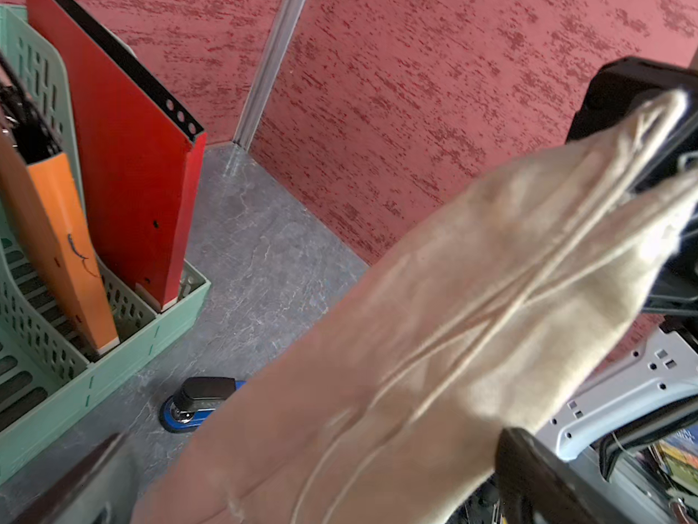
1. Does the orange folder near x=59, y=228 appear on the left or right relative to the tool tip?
left
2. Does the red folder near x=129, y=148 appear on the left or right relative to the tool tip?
left
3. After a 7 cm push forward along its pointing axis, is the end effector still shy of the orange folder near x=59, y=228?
yes
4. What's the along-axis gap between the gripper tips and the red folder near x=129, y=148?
259 mm
